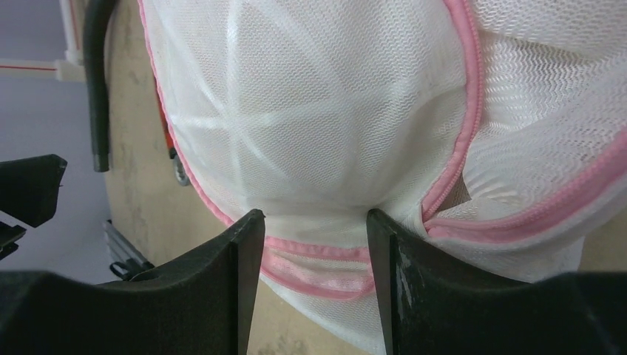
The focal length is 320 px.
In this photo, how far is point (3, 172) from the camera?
10.07 inches

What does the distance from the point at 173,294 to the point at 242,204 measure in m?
0.096

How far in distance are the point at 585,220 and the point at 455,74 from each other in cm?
5.4

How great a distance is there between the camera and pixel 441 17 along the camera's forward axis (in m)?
0.094

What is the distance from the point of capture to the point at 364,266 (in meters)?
0.148

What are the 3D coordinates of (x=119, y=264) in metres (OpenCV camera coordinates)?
(-0.318, 0.129, 0.506)

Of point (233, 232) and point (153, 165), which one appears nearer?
point (233, 232)

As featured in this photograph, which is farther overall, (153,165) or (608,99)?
(153,165)

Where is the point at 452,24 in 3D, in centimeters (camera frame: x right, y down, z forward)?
(4.0, -4.7, 9.5)

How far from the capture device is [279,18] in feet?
0.340

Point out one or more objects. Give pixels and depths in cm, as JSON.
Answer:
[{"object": "narrow slit", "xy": [458, 186], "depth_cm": 11.1}, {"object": "tan table", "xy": [140, 185], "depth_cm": 44.4}, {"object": "black hose", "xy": [95, 81], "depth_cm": 46.3}]

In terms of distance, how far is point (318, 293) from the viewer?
0.156m

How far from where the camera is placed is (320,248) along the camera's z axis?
154 mm

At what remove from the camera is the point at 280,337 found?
0.235m

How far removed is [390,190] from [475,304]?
0.080 meters

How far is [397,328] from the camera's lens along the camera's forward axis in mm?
98

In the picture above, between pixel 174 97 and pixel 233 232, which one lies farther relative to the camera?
pixel 174 97
